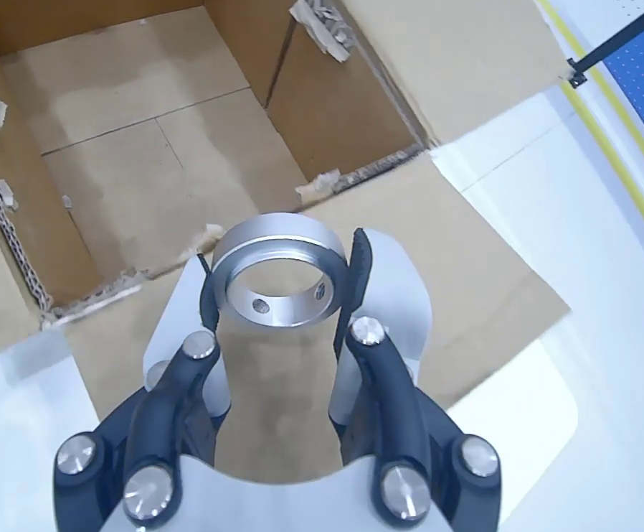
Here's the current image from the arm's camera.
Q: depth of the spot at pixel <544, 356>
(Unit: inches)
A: Approximately 16 in.
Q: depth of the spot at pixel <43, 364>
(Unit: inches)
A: About 10 in.
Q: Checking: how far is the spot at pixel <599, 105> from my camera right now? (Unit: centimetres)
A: The depth is 167 cm.
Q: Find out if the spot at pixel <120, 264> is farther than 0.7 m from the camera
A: No
